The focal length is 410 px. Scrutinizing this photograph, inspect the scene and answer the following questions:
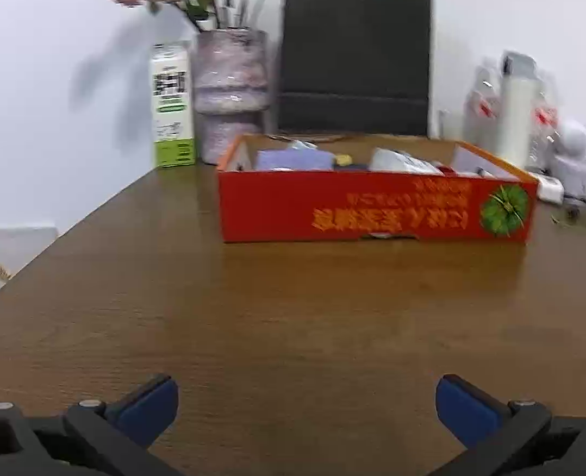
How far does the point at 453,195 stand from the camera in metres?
0.364

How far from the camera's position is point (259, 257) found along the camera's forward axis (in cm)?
35.6

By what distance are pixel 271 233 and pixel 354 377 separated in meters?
0.191

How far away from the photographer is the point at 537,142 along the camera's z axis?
69.1 cm

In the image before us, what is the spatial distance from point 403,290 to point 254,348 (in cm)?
12.7

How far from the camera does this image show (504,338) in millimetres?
240

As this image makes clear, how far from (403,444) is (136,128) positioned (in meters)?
0.795

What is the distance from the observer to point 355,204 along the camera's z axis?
1.201 feet

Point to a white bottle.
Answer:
(399, 162)

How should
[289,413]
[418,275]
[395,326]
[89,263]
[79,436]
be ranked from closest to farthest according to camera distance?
[79,436], [289,413], [395,326], [418,275], [89,263]

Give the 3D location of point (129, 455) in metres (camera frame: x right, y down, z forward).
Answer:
(-0.033, 0.042, 0.067)

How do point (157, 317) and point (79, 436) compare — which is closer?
point (79, 436)

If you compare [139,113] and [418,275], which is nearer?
[418,275]

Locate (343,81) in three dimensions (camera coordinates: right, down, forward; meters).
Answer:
(0.080, -0.258, 0.628)

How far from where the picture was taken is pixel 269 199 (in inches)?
14.27

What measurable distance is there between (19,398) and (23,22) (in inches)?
36.29

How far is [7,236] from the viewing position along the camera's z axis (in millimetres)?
902

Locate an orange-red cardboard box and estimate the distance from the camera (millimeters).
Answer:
(374, 211), 370 millimeters

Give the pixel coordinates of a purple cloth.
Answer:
(293, 160)

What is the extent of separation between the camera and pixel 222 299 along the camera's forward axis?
0.291m

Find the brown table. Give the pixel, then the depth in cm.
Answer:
(312,306), 28.1 cm
